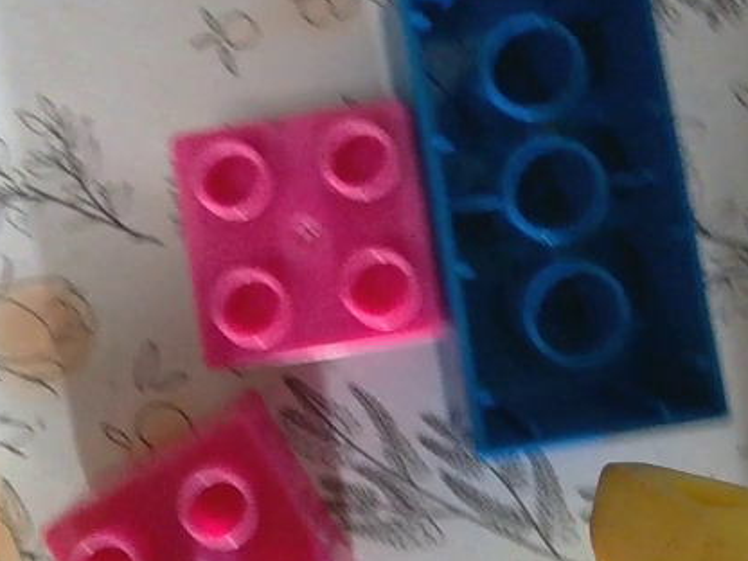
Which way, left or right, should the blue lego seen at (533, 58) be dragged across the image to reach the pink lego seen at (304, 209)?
left
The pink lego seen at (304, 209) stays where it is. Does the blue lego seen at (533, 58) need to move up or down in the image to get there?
down
